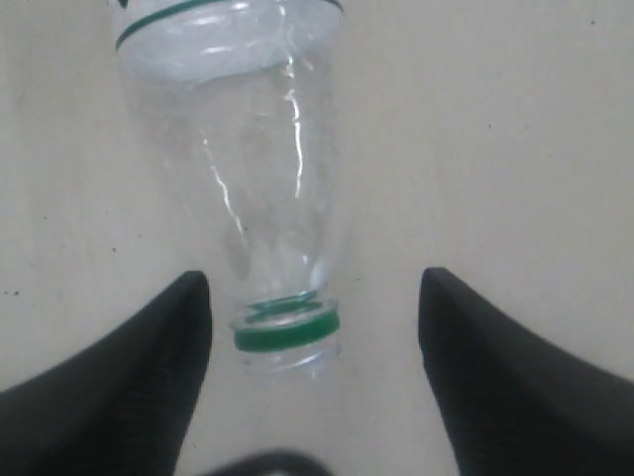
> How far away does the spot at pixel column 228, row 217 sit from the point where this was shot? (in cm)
Approx. 18.2 cm.
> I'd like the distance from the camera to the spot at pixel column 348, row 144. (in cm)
Approx. 17.9 cm.
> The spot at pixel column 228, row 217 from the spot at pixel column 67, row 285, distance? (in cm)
Approx. 6.5 cm.
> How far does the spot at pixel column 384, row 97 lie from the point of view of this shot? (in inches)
Approx. 7.1 in.
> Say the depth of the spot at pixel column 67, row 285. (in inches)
Approx. 7.2 in.
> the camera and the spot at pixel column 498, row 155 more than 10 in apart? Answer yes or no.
No.
